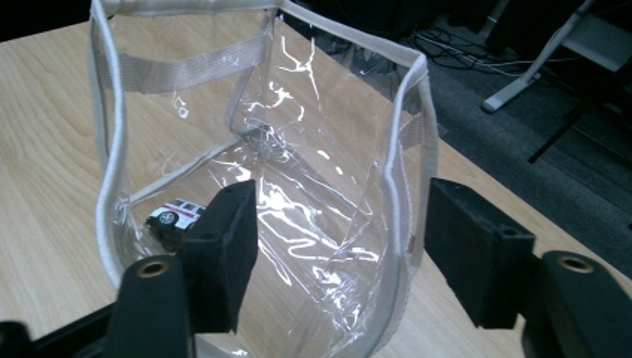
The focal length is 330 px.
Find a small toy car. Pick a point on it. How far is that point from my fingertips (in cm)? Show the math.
Where the fingertips would meet: at (341, 197), depth: about 11.2 cm
Small toy car: at (172, 220), depth: about 26.9 cm
Ahead = object depth - fingertip depth = 26.9 - 11.2 = 15.7 cm
Right of the fingertips: about -12.8 cm
Down from the fingertips: about 2.8 cm
Distance = sqrt(ahead^2 + right^2 + down^2) = sqrt(15.7^2 + (-12.8)^2 + 2.8^2) = 20.4 cm
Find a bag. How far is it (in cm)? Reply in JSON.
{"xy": [231, 106], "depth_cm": 34.4}
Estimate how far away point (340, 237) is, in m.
0.329
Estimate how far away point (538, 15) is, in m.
1.559
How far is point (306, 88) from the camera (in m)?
0.441
